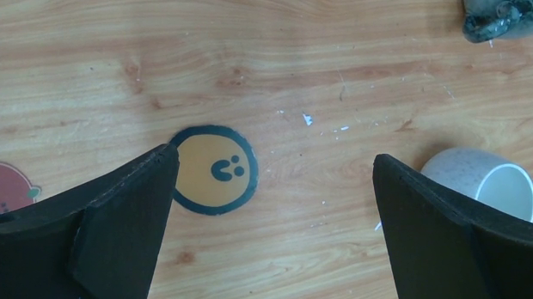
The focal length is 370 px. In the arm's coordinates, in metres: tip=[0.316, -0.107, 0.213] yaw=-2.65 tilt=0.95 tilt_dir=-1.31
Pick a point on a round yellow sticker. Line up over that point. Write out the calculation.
Round yellow sticker: at (214, 169)
Where the gripper would land: (210, 140)
Gap right in the image ≈ 0.005 m
Gap up in the image ≈ -0.027 m
Image right, in the arm's axes = (cos(yaw), sin(yaw)) = (cos(-2.65), sin(-2.65)) = (-0.882, -0.472)
Image up, in the arm's axes = (-sin(yaw), cos(yaw)) = (0.472, -0.882)
Move = gap right × image right + gap up × image up = 0.005 × (-0.882, -0.472) + (-0.027) × (0.472, -0.882) = (-0.017, 0.021) m
New position = tip + move = (0.316, -0.107) + (-0.017, 0.021) = (0.299, -0.086) m
Distance to move = √((-0.017)² + 0.021²) = 0.027 m
Lined up already (within 0.02 m)? 0.027 ≥ 0.02, so no
